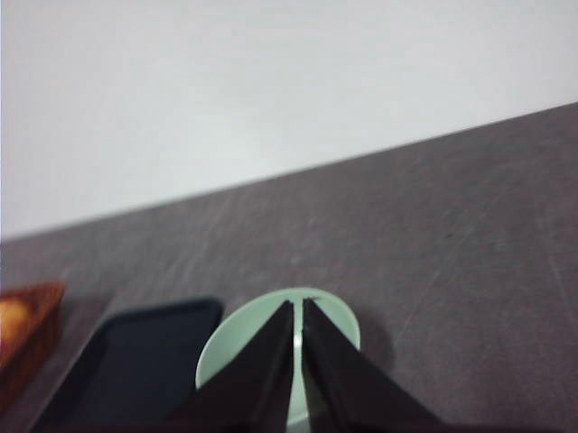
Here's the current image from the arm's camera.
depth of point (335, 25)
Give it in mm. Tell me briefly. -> Point (335, 25) has a depth from the camera of 626 mm.
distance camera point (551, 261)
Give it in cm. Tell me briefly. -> Seen from the camera, point (551, 261) lies at a depth of 39.3 cm.
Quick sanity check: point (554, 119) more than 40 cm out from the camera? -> Yes.
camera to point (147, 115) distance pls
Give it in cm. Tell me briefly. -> Point (147, 115) lies at roughly 72.4 cm from the camera.
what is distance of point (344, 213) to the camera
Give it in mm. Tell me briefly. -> The camera is separated from point (344, 213) by 578 mm.
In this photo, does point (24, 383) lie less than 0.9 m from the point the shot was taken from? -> Yes.
